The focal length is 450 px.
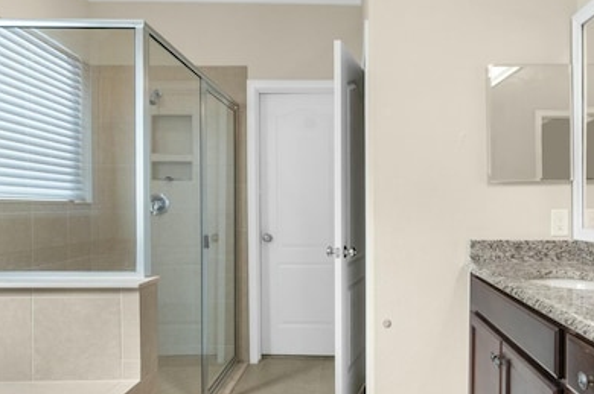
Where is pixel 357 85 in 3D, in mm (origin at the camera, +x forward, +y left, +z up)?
(2570, -358, 643)

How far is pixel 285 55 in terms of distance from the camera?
3325 mm

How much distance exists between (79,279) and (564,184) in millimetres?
2094

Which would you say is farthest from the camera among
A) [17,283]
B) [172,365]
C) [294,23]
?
[294,23]

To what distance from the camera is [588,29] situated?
1855 millimetres

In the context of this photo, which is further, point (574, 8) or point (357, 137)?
point (357, 137)

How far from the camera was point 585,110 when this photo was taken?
186cm

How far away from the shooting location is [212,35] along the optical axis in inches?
133

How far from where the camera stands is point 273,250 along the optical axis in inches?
136

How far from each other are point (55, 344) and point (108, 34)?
1243mm

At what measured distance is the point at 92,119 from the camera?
220 cm

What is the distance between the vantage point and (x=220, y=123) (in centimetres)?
305

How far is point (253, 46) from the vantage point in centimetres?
335

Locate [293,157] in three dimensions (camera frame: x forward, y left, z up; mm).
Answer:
(3412, 10, 299)

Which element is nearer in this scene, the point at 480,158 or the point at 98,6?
the point at 480,158

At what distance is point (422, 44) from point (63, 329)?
1.89 metres

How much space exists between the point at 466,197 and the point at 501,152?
0.85ft

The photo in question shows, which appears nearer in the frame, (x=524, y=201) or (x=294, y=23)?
(x=524, y=201)

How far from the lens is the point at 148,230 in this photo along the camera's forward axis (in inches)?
77.1

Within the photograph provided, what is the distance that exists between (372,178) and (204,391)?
62.7 inches

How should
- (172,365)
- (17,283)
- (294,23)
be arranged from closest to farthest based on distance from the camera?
(17,283) < (172,365) < (294,23)

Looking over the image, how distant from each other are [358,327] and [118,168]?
5.01 feet

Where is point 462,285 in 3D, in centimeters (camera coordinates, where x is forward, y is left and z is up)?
(201, -77, -41)
